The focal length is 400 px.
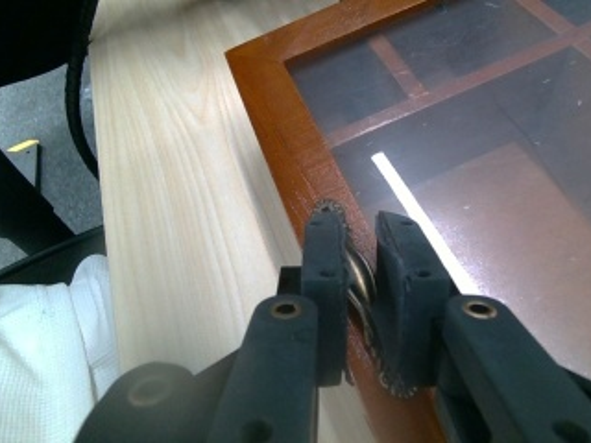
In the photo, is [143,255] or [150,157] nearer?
[143,255]

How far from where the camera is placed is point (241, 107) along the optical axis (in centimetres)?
25.6

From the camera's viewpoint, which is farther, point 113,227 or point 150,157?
point 150,157

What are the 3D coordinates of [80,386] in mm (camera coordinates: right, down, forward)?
(-133, 102, 257)

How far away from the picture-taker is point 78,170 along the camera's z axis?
130.9 cm

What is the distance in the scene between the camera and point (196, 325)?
0.192 metres

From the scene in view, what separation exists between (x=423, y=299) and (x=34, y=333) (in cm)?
29.0

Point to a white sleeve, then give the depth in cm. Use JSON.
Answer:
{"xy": [15, 360], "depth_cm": 25.7}

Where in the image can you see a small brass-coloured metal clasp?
(357, 274)

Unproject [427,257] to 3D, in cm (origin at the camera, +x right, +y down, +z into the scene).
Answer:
(2.8, 0.8, 8.3)

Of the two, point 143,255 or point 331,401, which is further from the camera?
point 143,255

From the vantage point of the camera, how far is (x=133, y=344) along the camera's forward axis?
19.5 cm

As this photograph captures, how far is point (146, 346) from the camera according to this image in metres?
0.193

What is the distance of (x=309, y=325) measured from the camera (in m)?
0.066

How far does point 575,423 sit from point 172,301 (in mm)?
181

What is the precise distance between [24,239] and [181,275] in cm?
32.9

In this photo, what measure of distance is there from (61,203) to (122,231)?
1.190 metres

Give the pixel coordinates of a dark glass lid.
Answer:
[532,185]

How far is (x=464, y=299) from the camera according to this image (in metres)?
0.071

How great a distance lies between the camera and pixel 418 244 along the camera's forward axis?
0.287ft
